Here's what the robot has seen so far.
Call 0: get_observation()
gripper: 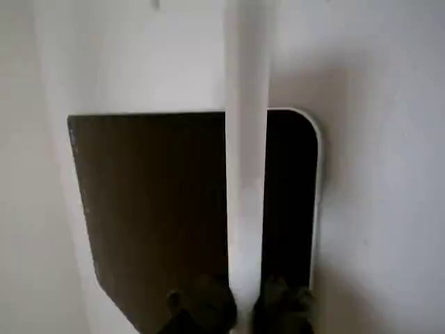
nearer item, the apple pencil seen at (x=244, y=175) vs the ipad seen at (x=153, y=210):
The apple pencil.
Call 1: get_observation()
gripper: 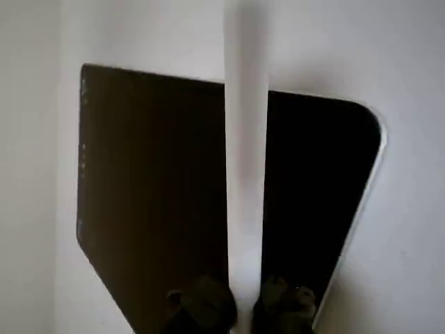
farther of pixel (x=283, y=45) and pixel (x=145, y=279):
Pixel (x=145, y=279).
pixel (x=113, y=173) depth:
21.9 centimeters.
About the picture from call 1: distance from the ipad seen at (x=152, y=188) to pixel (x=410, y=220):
13.9 centimeters.
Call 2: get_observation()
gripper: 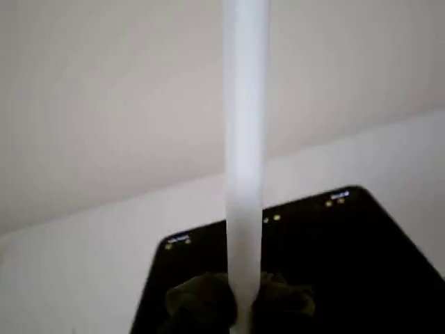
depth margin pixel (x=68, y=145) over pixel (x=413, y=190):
20.6 centimeters.
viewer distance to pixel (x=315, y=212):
22.7 centimeters.
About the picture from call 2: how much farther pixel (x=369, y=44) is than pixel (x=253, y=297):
22.0 centimeters.
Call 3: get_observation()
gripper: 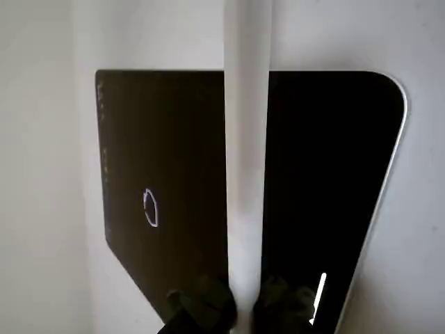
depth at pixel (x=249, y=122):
7.7 centimeters.
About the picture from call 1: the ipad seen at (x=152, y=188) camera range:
17.0 centimeters.
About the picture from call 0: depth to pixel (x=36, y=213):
41.4 centimeters.
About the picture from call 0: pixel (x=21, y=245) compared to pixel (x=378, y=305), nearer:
Pixel (x=378, y=305).
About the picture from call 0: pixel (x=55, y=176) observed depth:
41.6 centimeters.
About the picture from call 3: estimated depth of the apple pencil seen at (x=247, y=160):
8.0 centimeters.
